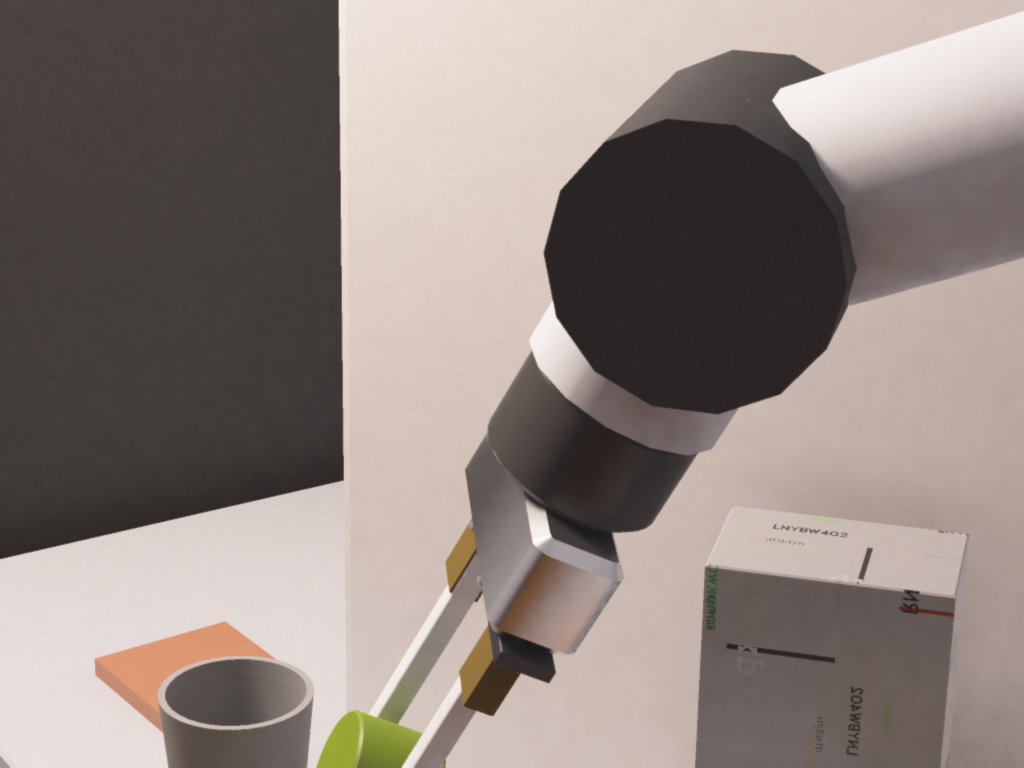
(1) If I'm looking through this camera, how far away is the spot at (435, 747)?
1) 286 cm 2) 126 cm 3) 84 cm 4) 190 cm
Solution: 3
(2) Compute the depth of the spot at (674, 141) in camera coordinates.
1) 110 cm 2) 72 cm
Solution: 2
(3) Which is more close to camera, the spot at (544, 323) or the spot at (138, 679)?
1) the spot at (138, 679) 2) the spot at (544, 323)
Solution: 2
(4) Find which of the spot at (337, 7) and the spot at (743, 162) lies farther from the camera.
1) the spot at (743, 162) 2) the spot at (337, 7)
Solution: 2
